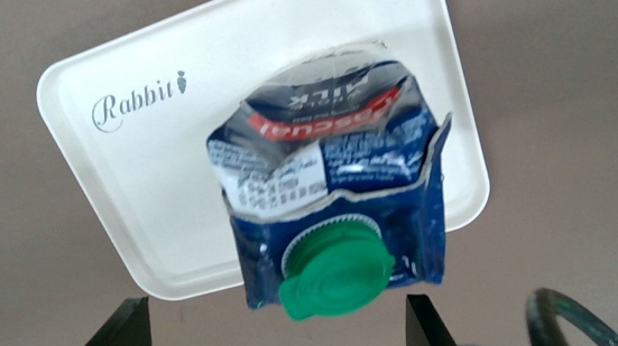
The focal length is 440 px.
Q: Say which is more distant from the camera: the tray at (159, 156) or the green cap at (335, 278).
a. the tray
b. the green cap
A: a
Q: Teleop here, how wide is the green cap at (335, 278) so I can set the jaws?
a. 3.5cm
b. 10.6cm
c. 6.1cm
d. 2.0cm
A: a
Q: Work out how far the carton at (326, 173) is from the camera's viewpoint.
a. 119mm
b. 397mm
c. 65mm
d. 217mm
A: a
